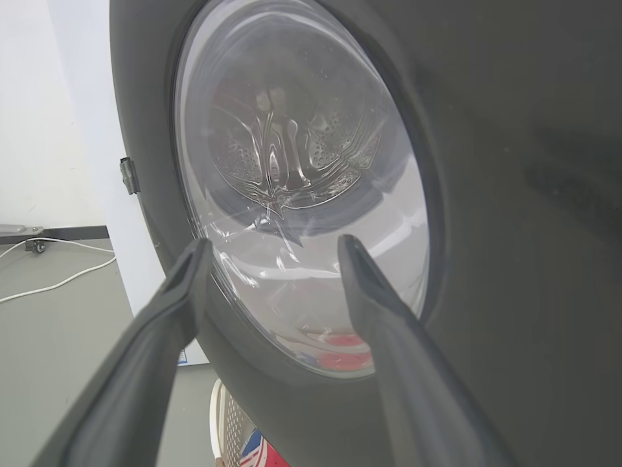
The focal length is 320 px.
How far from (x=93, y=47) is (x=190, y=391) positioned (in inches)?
23.58

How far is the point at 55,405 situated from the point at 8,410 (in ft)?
0.287

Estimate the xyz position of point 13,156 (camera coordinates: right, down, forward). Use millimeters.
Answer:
(-908, -234, 879)

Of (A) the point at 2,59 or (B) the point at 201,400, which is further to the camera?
(A) the point at 2,59

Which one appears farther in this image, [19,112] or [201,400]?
[19,112]

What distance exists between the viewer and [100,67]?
1.142 ft

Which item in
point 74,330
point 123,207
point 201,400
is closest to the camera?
point 123,207

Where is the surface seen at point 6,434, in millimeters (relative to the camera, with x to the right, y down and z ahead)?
(-550, 366, 520)

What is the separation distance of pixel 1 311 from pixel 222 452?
78.7 centimetres

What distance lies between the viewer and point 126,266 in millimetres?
493

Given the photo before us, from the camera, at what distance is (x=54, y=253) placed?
98.8cm

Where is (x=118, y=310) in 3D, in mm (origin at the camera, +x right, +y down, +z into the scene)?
(-499, 201, 795)

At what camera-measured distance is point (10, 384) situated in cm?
59.9

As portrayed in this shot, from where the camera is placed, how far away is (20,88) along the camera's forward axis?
791 millimetres

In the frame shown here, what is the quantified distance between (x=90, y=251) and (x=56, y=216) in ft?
0.572

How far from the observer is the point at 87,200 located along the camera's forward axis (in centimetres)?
99.6

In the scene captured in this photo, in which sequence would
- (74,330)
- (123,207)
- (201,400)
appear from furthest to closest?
(74,330) > (201,400) > (123,207)

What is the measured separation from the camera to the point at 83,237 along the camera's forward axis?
1.056m

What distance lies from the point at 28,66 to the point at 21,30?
0.087m

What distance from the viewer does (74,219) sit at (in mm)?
1022

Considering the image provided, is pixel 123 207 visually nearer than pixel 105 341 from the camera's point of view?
Yes

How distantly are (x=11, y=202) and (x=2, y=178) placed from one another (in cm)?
8.5

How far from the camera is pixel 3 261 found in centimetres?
93.6
